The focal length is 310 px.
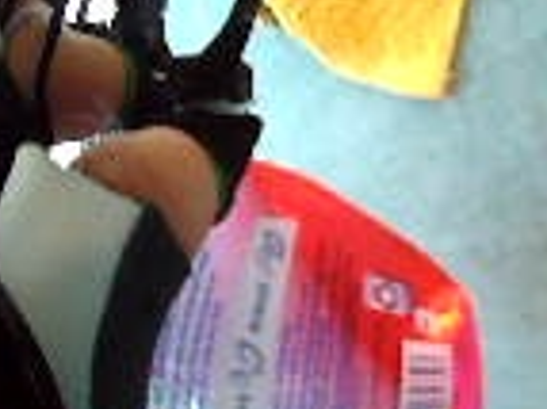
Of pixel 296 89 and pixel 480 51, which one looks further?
pixel 296 89

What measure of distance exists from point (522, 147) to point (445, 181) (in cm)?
3.7

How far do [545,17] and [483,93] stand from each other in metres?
0.037

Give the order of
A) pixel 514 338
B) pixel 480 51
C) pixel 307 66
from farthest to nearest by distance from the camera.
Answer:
1. pixel 307 66
2. pixel 514 338
3. pixel 480 51

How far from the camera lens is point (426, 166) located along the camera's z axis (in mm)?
121

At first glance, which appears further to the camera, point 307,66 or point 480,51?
point 307,66

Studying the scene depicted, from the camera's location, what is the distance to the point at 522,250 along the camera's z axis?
0.097 meters

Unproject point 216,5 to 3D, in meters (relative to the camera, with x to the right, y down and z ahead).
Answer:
(-0.068, -0.153, 0.242)

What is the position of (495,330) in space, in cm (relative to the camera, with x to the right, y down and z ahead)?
(9.9, 7.1, 12.6)

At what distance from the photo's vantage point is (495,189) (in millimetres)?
97

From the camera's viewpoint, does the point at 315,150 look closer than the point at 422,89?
No

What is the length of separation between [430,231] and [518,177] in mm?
51

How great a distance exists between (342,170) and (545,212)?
10.5 cm

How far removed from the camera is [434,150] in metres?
0.115

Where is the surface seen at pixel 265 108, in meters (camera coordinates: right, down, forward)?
(-0.008, -0.062, 0.216)

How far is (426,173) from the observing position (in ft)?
0.401

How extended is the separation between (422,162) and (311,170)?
0.262 ft

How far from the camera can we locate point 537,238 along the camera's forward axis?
0.293ft

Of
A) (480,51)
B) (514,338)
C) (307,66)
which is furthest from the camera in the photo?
(307,66)

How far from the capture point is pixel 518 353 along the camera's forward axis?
0.396 feet

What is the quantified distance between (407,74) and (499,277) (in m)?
0.097

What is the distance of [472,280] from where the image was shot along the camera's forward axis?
0.123 metres

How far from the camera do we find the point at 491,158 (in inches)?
3.70
